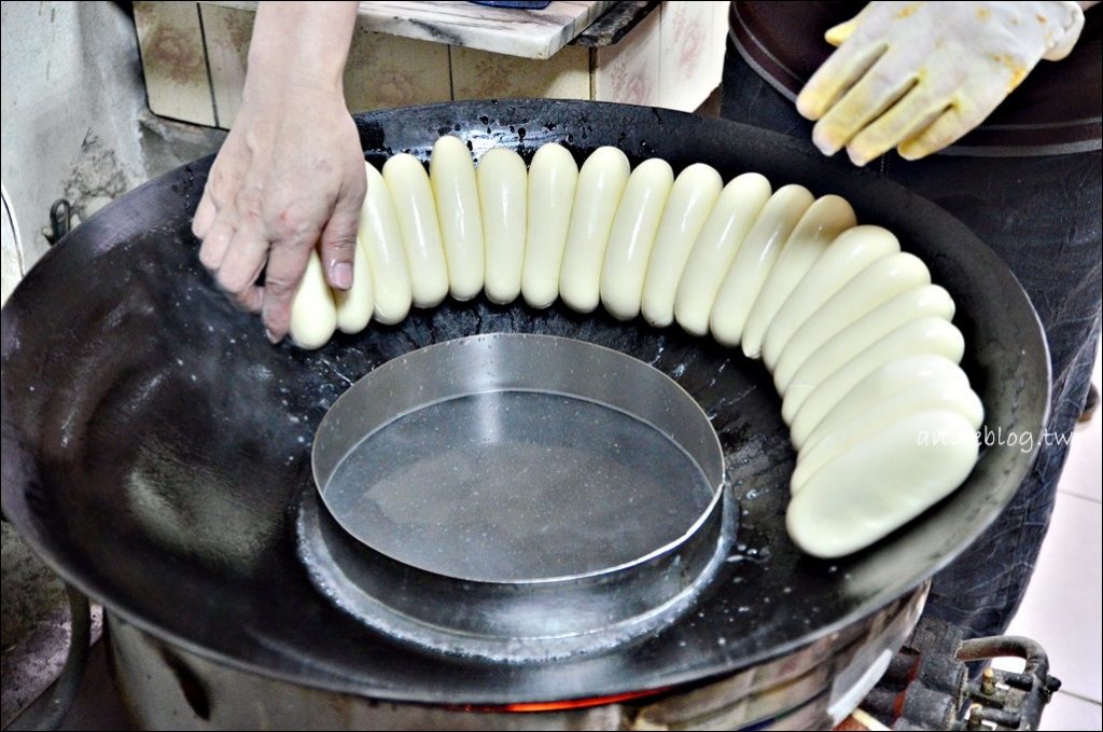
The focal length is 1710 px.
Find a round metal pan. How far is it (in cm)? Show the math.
Pixel: (515, 499)
Edges: (307, 502), (721, 496)
Apparent size = √((721 − 307)² + (502 − 496)²) = 414 px
Physical size ≈ 27.4 cm
Depth = focal length × physical size / apparent size = 1710 × 27.4 / 414 = 113.2 cm
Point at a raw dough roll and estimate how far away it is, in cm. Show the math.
Pixel: (882, 483)
Edges: (794, 540), (971, 427)
Apparent size = √((971 − 794)² + (540 − 427)²) = 210 px
Physical size ≈ 12.2 cm
Depth = focal length × physical size / apparent size = 1710 × 12.2 / 210 = 99.3 cm
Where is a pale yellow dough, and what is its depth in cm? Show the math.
Pixel: (458, 217)
Edges: (447, 135), (469, 299)
Apparent size = √((469 − 447)² + (299 − 135)²) = 165 px
Physical size ≈ 12.1 cm
Depth = focal length × physical size / apparent size = 1710 × 12.1 / 165 = 125.4 cm
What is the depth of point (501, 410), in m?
1.23
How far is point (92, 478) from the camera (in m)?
1.04
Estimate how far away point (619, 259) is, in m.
1.25
